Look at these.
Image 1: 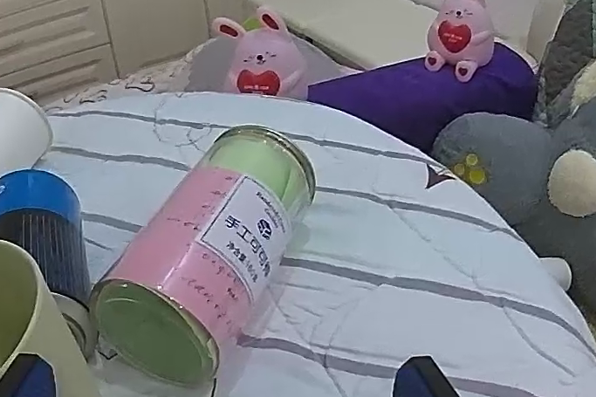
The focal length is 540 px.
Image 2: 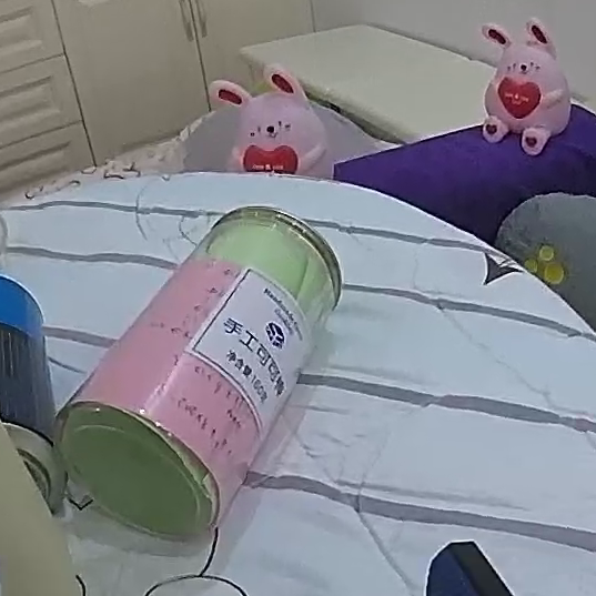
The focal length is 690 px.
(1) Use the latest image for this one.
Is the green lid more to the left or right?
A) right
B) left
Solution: B)
